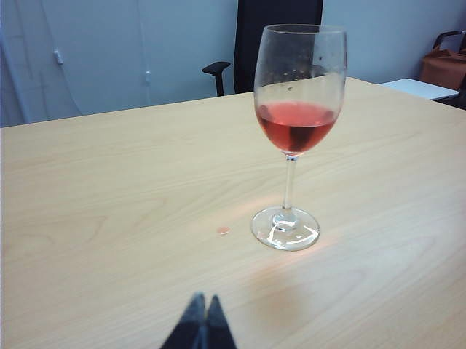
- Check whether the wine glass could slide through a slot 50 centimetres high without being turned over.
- Yes.
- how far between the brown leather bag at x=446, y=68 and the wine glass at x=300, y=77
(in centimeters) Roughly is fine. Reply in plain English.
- Around 286 centimetres.
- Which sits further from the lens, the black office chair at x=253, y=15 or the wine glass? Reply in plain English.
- I think the black office chair.
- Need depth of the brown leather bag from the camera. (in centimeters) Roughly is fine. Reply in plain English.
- Looks like 253 centimetres.
